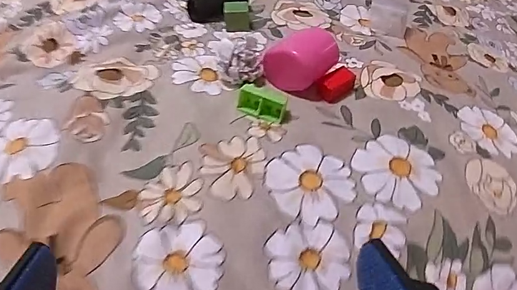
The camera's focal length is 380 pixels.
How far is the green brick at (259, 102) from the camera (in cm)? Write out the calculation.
True size ≈ 4.4 cm
Opposite edges: (238, 97), (285, 109)
Size in pixels = √((285 − 238)² + (109 − 97)²) = 49 px
Distance from the camera = focal length × true size ÷ size in pixels = 380 × 4.4 ÷ 49 = 34.1 cm
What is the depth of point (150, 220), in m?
0.27
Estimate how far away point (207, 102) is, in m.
0.36
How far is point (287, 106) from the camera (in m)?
0.36
